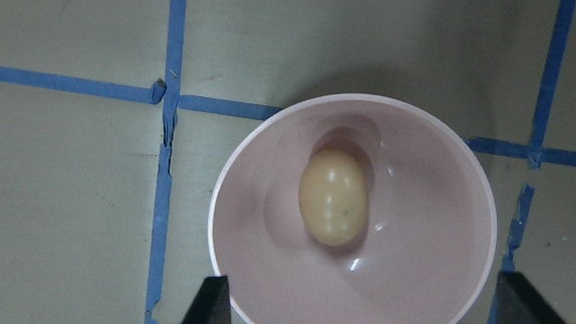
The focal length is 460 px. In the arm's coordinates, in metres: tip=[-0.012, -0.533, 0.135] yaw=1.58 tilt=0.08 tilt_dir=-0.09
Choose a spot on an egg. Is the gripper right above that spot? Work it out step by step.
Egg: pixel (333, 190)
Going straight down, the gripper lands at: (346, 186)
Error right in the picture ≈ -0.007 m
Error up in the picture ≈ -0.002 m
Picture right, in the arm's axes = (cos(yaw), sin(yaw)) = (cos(1.58), sin(1.58)) = (-0.009, 1.000)
Picture up, in the arm's axes = (-sin(yaw), cos(yaw)) = (-1.000, -0.009)
Move = error right × picture right + error up × picture up = -0.007 × (-0.009, 1.000) + (-0.002) × (-1.000, -0.009) = (0.002, -0.007) m
New position = tip + move = (-0.012, -0.533) + (0.002, -0.007) = (-0.010, -0.540) m
Distance to move = √(0.002² + (-0.007)²) = 0.007 m
Lined up (within 0.02 m)? 0.007 < 0.02, so yes
